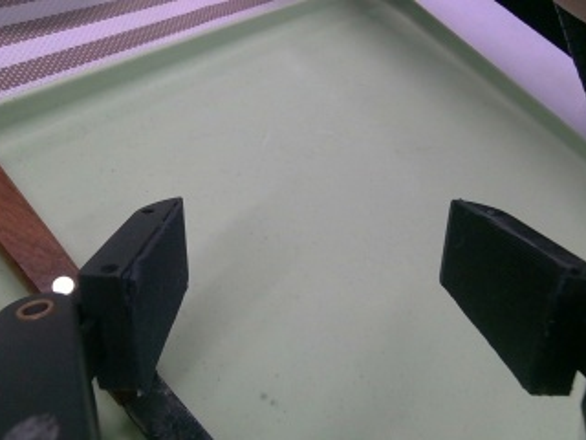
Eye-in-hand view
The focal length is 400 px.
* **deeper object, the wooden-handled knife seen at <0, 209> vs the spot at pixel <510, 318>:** wooden-handled knife seen at <0, 209>
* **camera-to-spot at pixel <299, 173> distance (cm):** 19.6
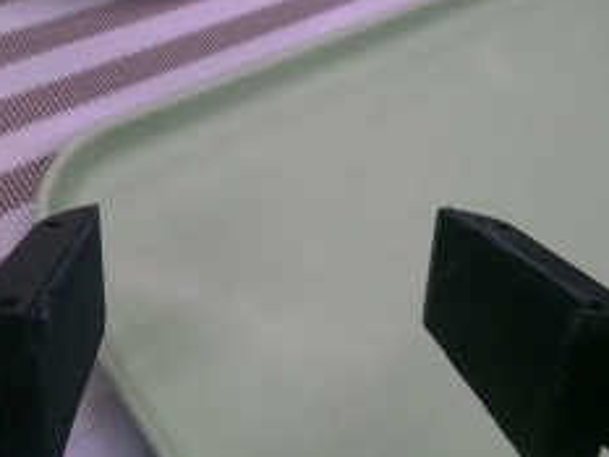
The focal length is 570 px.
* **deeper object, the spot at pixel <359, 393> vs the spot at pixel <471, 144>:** spot at pixel <471, 144>
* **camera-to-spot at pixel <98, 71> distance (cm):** 17.5
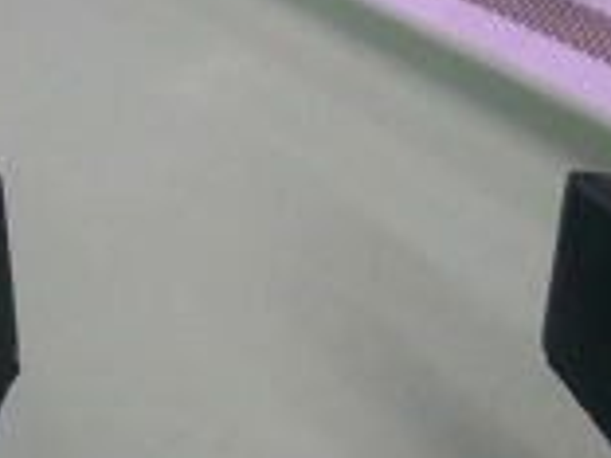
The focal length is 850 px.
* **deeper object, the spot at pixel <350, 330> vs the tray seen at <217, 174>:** tray seen at <217, 174>
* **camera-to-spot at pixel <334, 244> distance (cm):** 17.4
